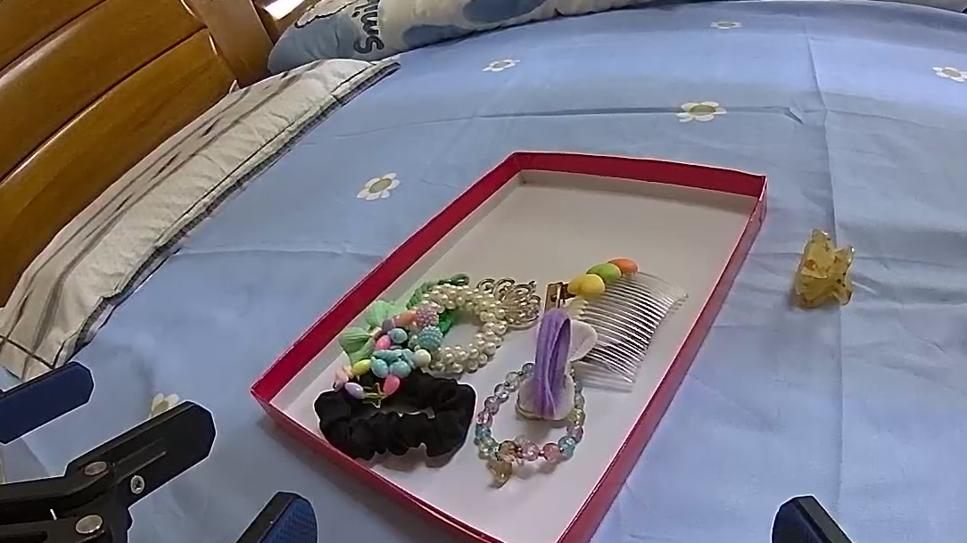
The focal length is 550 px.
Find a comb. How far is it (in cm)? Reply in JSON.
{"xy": [635, 304], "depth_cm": 29.9}
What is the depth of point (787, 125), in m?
0.427
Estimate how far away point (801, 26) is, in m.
0.619
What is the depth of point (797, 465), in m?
0.217
